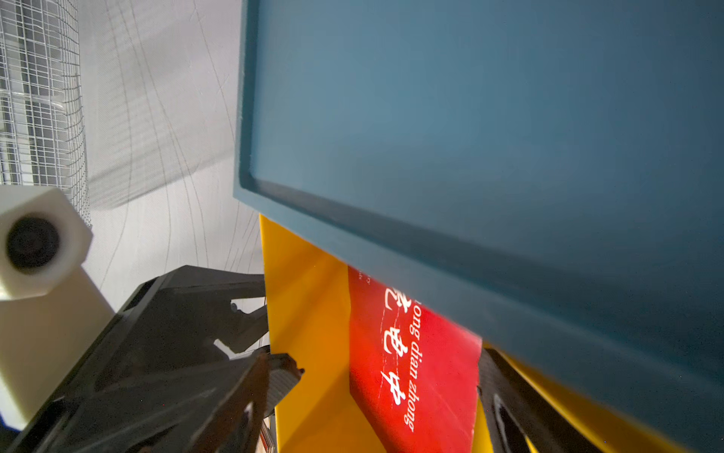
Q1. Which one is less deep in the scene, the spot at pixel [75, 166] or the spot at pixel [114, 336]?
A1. spot at pixel [114, 336]

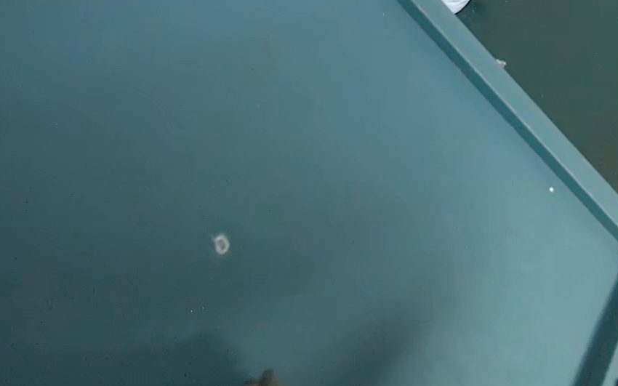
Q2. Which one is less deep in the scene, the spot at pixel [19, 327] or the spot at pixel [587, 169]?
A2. spot at pixel [19, 327]

